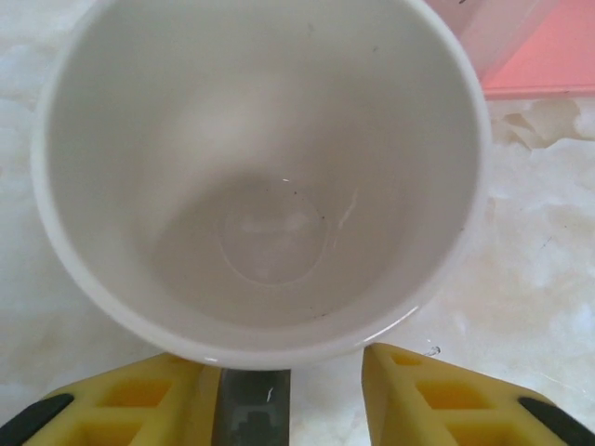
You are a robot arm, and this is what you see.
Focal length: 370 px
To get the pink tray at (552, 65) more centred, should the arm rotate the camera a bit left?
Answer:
no
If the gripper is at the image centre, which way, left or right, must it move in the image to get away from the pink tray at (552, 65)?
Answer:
left
